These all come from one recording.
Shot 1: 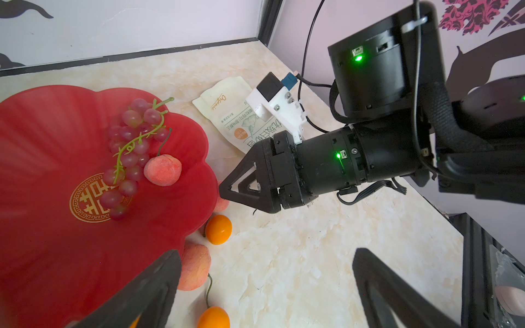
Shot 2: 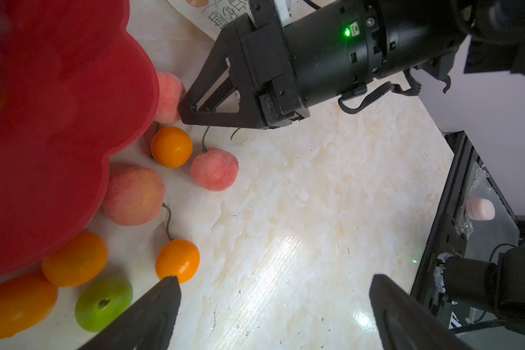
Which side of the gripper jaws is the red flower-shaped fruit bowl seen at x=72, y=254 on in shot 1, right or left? Left.
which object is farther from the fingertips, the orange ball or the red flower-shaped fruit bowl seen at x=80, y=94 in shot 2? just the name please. The red flower-shaped fruit bowl.
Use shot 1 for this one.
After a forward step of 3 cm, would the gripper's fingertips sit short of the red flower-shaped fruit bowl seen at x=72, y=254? Yes.
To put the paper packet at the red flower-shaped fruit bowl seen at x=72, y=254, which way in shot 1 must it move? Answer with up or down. Down.
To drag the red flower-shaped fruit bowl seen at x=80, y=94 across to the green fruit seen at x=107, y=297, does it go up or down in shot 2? Down.
